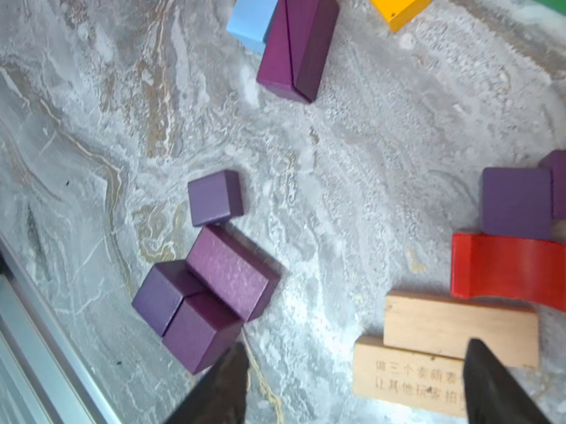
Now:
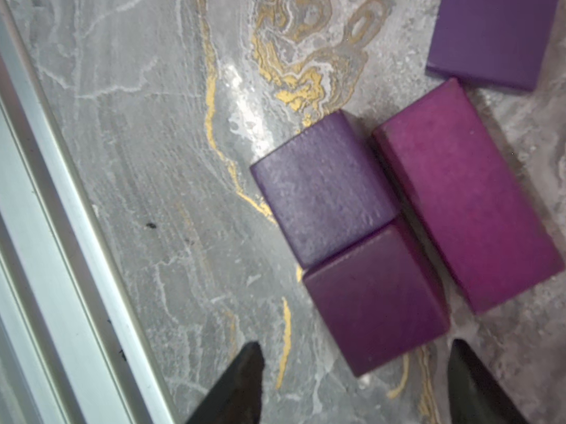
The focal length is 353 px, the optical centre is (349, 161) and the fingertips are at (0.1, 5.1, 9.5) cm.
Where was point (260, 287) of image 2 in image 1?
[173, 367]
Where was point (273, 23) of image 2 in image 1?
[145, 236]
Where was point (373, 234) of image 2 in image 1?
[180, 305]
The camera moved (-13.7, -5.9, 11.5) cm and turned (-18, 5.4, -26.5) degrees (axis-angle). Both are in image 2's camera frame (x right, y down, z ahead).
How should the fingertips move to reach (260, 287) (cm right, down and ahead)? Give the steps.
Same point in image 1: (173, 367)
Lens distortion: small
Without the rotation = (173, 367) rotated by (18, -5.4, 26.5) degrees = (100, 149)
Disparity in x = 100 − 260 = -160 px
Pixels from centre = 100 − 349 = -249 px
Depth = (focal length × move right − pixels from centre × move ahead) ÷ disparity = (353 × (-13.7) − (-249) × 11.5) ÷ (-160) = (-4836.1 − (-2863.5)) ÷ (-160) = -1972.6 ÷ (-160) = 12.3 cm
Right of the camera ≈ -3.2 cm
Down from the camera ≈ 4.1 cm
Offset = (right, down, depth) − fingertips = (-3.2, 4.1, 12.3) − (0.1, 5.1, 9.5) = (-3.3, -1.0, 2.8) cm
Between the fingers? no
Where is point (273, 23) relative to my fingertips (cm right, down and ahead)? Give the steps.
Same point in image 1: (145, 236)
Lens distortion: small
Without the rotation = (145, 236) rotated by (18, -5.4, 26.5) degrees = (106, 13)
Disparity in x = 106 − 273 = -167 px
Pixels from centre = 106 − 349 = -243 px
Depth = (focal length × move right − pixels from centre × move ahead) ÷ disparity = (353 × (-13.7) − (-243) × 11.5) ÷ (-167) = (-4836.1 − (-2794.5)) ÷ (-167) = -2041.6 ÷ (-167) = 12.2 cm
Right of the camera ≈ -2.7 cm
Down from the camera ≈ -4.5 cm
Offset = (right, down, depth) − fingertips = (-2.7, -4.5, 12.2) − (0.1, 5.1, 9.5) = (-2.8, -9.6, 2.7) cm
Between the fingers? no
